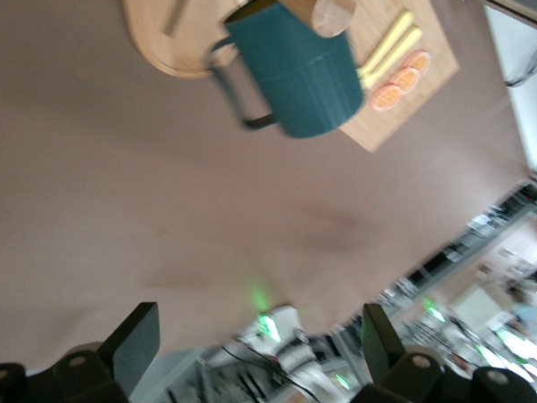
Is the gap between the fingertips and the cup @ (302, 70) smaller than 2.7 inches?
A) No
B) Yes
A)
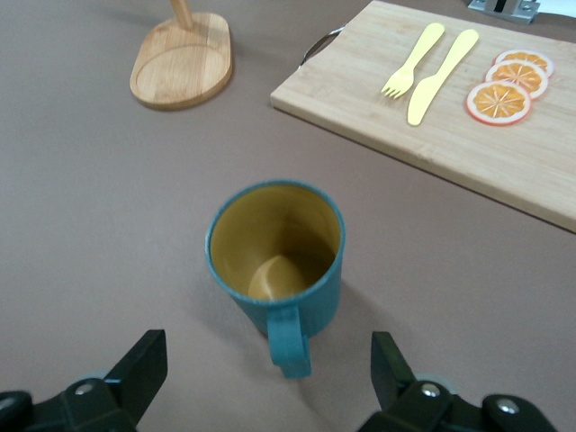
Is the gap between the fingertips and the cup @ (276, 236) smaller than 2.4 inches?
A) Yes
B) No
B)
